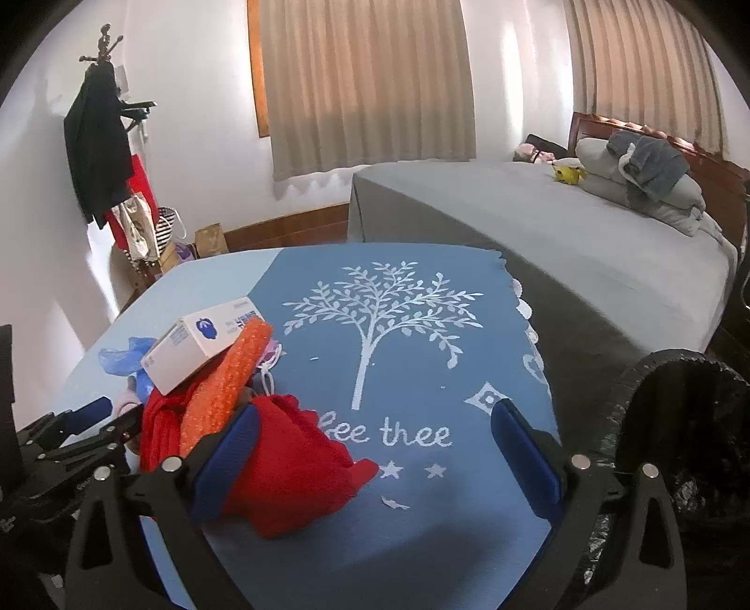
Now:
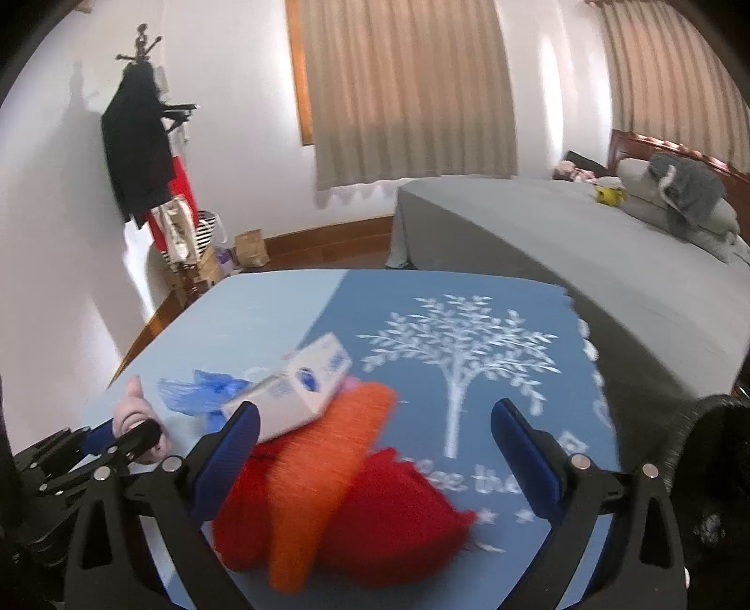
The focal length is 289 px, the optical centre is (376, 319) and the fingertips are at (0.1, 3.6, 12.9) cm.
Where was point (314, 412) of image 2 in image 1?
[209, 357]
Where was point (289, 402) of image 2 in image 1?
[186, 347]
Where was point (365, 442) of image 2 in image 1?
[244, 375]
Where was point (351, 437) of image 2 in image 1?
[234, 373]
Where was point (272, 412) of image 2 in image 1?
[173, 358]
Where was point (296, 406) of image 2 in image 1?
[193, 351]
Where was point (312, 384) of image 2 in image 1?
[211, 332]
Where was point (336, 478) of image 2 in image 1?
[216, 410]
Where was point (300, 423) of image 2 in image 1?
[198, 368]
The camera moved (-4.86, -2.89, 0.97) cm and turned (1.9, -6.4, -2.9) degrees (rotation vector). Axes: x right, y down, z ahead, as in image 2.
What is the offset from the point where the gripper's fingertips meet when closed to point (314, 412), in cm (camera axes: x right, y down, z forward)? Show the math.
Same point in image 1: (209, 357)
Lens distortion: too large to triangulate
Depth by eye ≈ 14.4 cm
Right of the camera ≈ -3.3 cm
Down from the camera ≈ 4.9 cm
Offset = (right, down, depth) − fingertips = (-3.3, 4.9, 14.4) − (0.1, 3.6, 12.9) = (-3.4, 1.3, 1.5) cm
Between the fingers? maybe
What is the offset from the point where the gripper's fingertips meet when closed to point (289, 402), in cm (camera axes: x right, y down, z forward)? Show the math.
Same point in image 1: (186, 347)
Lens distortion: too large to triangulate
Depth by eye ≈ 14.2 cm
Right of the camera ≈ -4.5 cm
Down from the camera ≈ 4.3 cm
Offset = (right, down, depth) − fingertips = (-4.5, 4.3, 14.2) − (0.1, 3.6, 12.9) = (-4.6, 0.7, 1.3) cm
Between the fingers? maybe
